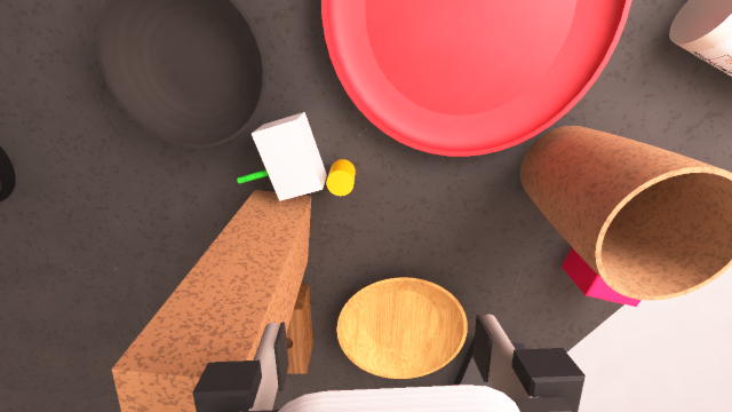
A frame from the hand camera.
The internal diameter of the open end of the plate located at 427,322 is 14.7 cm.
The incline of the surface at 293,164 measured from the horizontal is 0°.
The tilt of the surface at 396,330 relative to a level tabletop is 0°.
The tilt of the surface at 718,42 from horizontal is 49°.
